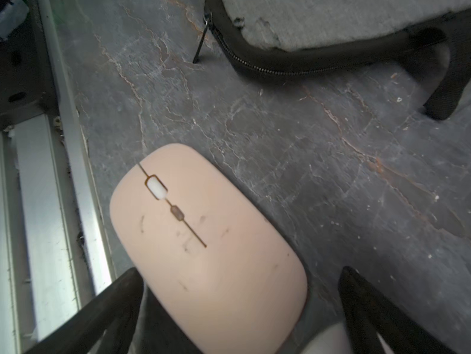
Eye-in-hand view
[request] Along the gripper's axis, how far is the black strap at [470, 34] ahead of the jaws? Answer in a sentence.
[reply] Along the tool axis, the black strap at [470, 34] sits beyond the tool tip by 3.0 inches.
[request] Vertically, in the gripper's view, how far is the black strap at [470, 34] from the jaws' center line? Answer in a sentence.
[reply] In the end effector frame, the vertical misalignment between the approach axis and the black strap at [470, 34] is 4.0 inches up.
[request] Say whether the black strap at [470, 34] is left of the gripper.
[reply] no
